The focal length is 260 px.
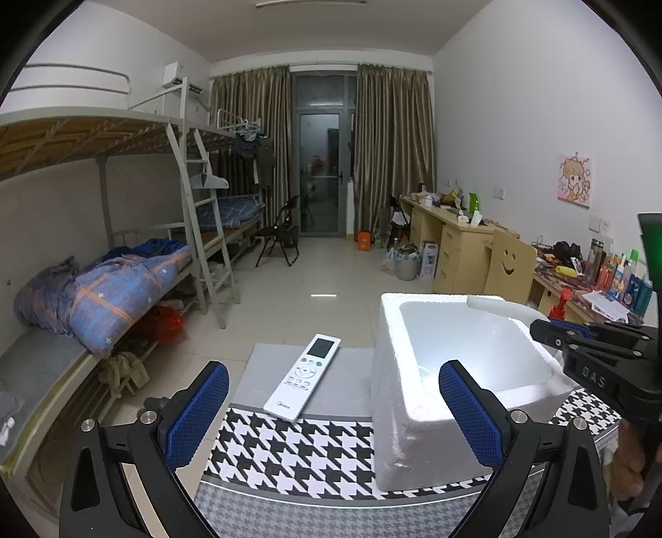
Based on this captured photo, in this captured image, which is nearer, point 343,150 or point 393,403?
point 393,403

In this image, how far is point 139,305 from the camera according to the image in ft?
2.936

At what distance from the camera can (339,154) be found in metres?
3.399

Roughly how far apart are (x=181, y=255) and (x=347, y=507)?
1.694m

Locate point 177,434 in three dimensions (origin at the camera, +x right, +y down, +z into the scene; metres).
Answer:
(-0.050, 0.047, 0.061)

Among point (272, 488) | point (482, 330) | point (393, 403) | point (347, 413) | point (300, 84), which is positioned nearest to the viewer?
point (393, 403)

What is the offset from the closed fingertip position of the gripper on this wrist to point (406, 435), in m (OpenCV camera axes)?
(0.054, 0.073, 0.028)

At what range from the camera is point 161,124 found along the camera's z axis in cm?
111.2

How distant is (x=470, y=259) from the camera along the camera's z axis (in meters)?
1.653

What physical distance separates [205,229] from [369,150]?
2416 millimetres

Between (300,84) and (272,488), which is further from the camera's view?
(300,84)

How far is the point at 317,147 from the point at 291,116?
0.644 metres

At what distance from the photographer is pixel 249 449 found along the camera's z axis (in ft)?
0.867

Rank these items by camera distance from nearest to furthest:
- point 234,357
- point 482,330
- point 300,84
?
point 482,330 → point 234,357 → point 300,84

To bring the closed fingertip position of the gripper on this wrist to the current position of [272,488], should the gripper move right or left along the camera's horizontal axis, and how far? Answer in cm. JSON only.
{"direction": "left", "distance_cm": 6.8}

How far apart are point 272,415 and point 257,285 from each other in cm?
217.8

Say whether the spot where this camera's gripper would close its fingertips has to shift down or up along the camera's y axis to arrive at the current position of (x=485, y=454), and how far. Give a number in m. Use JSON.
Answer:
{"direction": "down", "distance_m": 0.021}

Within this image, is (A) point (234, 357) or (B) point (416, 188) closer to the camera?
(A) point (234, 357)

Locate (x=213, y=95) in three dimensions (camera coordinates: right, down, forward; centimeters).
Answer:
(-183.2, -296.4, 275.4)

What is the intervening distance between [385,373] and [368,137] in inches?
143.50

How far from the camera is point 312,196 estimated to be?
145.59 inches

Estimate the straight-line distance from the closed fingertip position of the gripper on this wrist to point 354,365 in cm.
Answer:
30.0

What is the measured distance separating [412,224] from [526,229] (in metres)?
1.468

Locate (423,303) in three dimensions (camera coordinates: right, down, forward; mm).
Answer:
(105, 17, 285)

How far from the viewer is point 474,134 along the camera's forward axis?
6.673ft

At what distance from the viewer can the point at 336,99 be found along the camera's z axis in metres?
3.020

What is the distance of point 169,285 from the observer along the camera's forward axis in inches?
51.98
